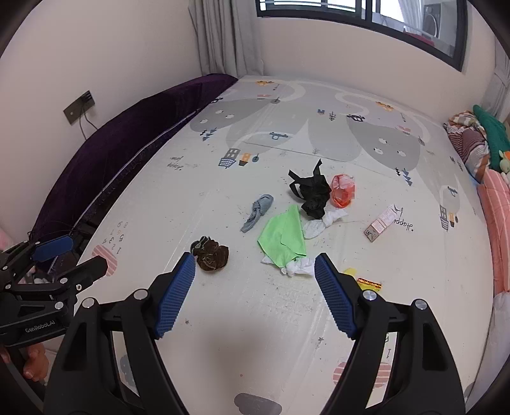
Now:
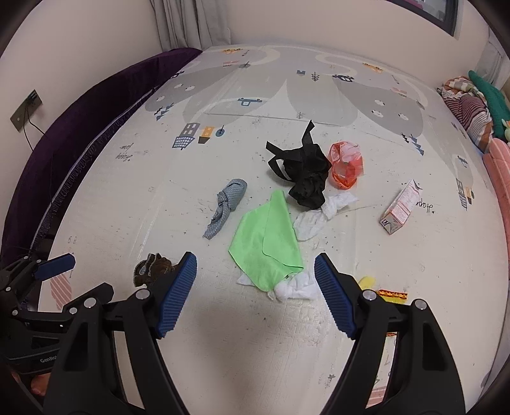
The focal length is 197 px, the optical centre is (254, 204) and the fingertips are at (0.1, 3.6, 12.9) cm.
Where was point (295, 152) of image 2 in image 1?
[308, 179]
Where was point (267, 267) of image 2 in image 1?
[283, 252]
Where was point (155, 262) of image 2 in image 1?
[208, 242]
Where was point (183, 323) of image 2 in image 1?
[218, 288]
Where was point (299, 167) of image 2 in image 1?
[309, 190]
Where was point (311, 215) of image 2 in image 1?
[315, 222]
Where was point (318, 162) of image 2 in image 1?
[322, 188]
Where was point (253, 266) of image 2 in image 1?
[273, 251]
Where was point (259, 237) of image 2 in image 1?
[278, 234]
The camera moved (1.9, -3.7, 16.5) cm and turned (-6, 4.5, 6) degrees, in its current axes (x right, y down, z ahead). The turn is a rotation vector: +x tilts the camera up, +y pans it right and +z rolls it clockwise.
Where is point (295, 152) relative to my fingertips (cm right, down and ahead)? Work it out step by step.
Same point in image 1: (308, 179)
Lens distortion: small
With the camera's turn undone = (308, 179) rotated by (6, -4.5, -6) degrees = (289, 154)
Shift in x = 289 - 295 = -6 px, too small to triangulate
Estimated depth ≈ 33.3 cm
Right of the camera ≈ 7.2 cm
Down from the camera ≈ -9.2 cm
From the fingertips = (right, down, depth) - fingertips = (7.2, -9.2, 33.3) - (0.1, 3.6, 12.9) = (7.1, -12.8, 20.4) cm
Would closing now pinch that exact spot? no
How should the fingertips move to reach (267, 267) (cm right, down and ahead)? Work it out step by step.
Same point in image 1: (283, 252)
Lens distortion: small
With the camera's turn undone = (283, 252) rotated by (6, -4.5, -6) degrees = (271, 228)
Shift in y = 228 - 267 = -39 px
Pixels from centre = 228 - 204 = 24 px
Depth = (focal length · move down - pixels from centre · move ahead) / shift = (197 · (-3.7) - 24 · 16.5) / (-39) = (-728.9 - 396) / (-39) = -1124.9 / (-39) = 28.8 cm
Right of the camera ≈ 1.9 cm
Down from the camera ≈ 9.6 cm
From the fingertips = (right, down, depth) - fingertips = (1.9, 9.6, 28.8) - (0.1, 3.6, 12.9) = (1.8, 6.0, 15.9) cm
Would closing now pinch that exact spot? no
